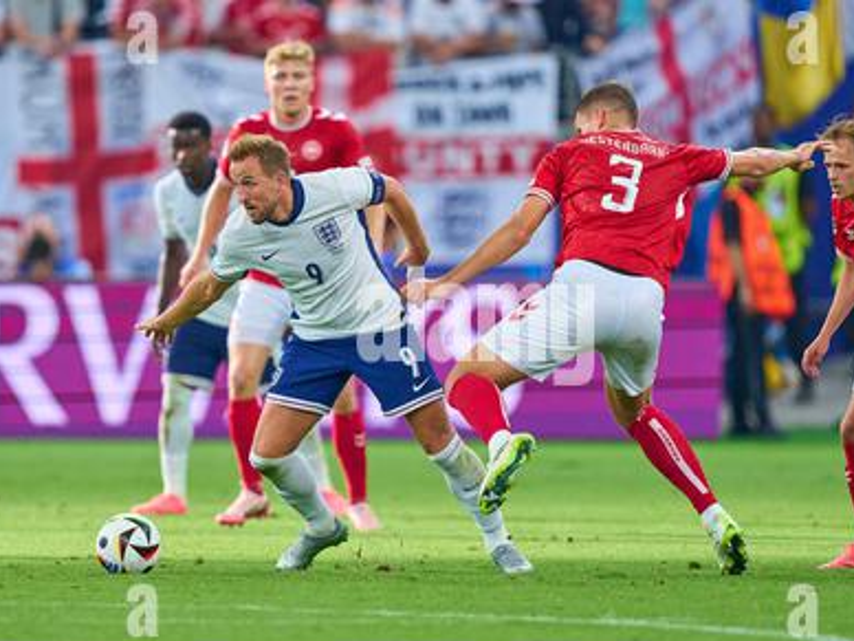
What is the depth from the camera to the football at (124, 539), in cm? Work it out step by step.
Edges: (95, 542), (161, 542)
Actual size across the line of sight: about 28.9 cm
Apparent size = 161 - 95 = 66 px
Focal length: about 2550 px
Depth = focal length * actual size / apparent size = 2550 * 28.9 / 66 = 1116.6 cm
